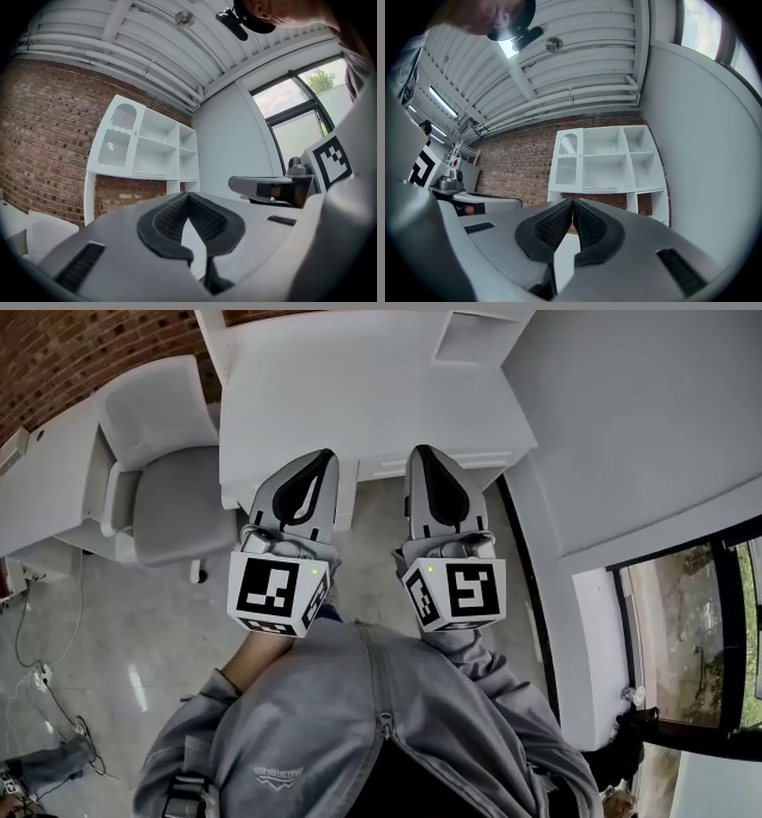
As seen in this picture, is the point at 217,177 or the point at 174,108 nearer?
the point at 217,177

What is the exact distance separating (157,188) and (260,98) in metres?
2.14

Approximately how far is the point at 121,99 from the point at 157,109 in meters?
0.72

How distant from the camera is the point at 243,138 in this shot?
1.02 m

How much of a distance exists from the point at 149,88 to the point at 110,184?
1420 millimetres

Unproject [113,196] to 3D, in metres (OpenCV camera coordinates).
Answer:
(-0.679, 0.433, 0.627)

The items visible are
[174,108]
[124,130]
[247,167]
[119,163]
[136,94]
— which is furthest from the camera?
[174,108]

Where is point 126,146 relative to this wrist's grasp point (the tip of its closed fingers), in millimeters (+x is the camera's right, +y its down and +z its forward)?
(-453, -76, 464)

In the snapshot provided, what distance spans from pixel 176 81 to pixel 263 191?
1.45 m

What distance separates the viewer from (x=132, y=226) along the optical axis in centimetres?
4.0

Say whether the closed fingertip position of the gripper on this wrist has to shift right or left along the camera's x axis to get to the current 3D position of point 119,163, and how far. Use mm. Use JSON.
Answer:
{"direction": "left", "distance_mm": 468}

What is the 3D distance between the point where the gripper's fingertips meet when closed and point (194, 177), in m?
0.92

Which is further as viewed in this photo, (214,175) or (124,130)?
(214,175)

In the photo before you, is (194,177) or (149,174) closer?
(149,174)

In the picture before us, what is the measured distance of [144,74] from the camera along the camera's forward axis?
916 mm

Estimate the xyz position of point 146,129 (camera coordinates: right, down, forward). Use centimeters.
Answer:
(-48.2, -23.6, 97.2)

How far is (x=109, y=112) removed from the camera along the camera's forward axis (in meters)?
0.52

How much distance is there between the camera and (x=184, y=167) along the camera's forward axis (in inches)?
47.03

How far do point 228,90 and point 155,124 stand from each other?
53.89 inches

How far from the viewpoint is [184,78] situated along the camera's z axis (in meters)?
1.37

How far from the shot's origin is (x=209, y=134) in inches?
56.68

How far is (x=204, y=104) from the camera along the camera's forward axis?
1.71 meters

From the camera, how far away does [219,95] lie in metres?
1.46

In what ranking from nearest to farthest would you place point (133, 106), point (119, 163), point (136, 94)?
point (119, 163) → point (133, 106) → point (136, 94)

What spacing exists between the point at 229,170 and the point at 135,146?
1062 millimetres

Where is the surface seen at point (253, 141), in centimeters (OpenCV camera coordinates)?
(78.6, -10.1, 91.7)

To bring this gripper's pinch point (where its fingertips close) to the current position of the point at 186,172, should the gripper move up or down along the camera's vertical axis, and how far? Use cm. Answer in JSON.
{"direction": "down", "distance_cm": 23.4}
